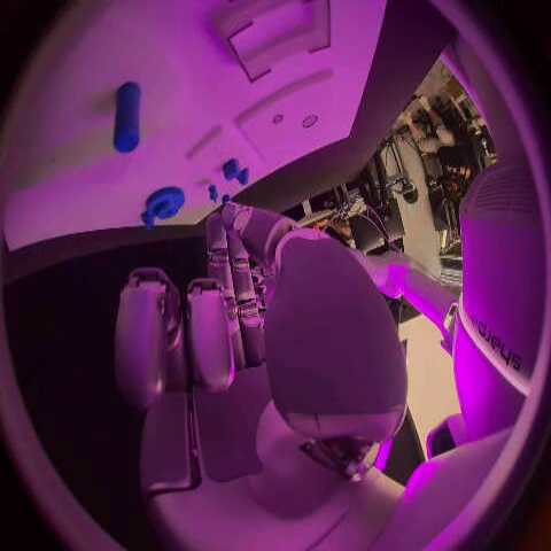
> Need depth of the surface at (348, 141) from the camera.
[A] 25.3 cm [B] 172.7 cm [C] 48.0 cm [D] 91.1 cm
A
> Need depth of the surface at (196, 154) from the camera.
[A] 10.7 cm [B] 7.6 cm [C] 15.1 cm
C
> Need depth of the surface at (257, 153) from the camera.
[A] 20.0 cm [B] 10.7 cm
A
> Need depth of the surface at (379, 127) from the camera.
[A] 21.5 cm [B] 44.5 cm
A
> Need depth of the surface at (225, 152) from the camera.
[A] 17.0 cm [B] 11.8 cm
A
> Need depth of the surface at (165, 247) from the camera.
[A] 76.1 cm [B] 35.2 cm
B
